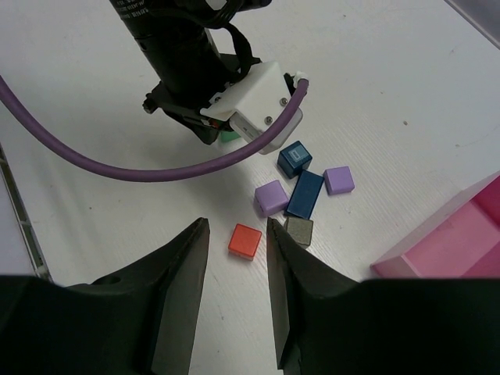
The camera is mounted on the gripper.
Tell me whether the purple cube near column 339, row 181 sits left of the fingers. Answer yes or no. No.
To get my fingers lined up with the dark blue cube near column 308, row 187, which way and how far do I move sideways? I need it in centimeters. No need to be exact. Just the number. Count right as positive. +7
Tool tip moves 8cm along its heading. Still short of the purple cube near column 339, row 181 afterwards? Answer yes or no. Yes.
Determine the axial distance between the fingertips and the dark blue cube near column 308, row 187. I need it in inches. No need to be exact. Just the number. 6
